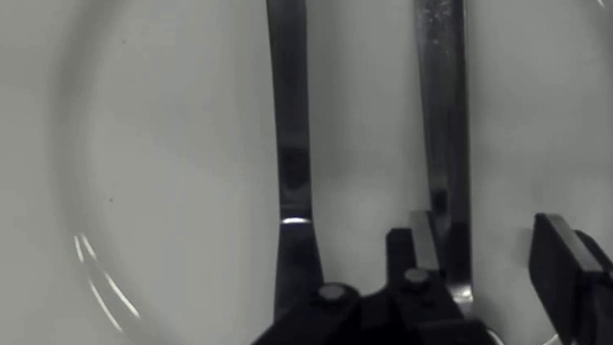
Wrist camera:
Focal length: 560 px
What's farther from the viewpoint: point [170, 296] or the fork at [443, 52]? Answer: point [170, 296]
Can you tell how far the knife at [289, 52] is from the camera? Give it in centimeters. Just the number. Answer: 16.2
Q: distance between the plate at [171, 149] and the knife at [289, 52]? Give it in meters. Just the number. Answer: 0.048
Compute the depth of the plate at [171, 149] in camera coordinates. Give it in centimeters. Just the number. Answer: 17.9
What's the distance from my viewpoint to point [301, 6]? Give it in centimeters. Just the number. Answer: 16.2
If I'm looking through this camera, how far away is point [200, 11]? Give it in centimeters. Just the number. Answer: 17.6
